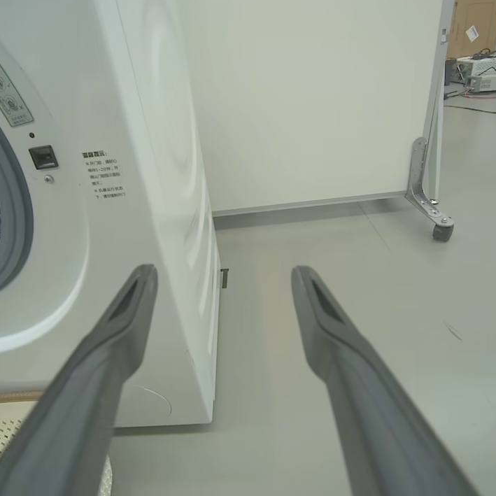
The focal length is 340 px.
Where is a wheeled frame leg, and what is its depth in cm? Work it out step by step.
Pixel: (415, 196)
Opposite edges: (411, 154), (439, 241)
Span in the image = sqrt((439 - 411)^2 + (241 - 154)^2) = 91 px
Real span: about 24.3 cm
Depth = focal length * real span / span in the image = 340 * 24.3 / 91 = 90.8 cm
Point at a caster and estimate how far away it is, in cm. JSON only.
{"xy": [443, 232], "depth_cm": 83.8}
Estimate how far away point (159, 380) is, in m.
0.459
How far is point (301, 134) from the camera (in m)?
0.864
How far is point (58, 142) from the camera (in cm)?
30.5
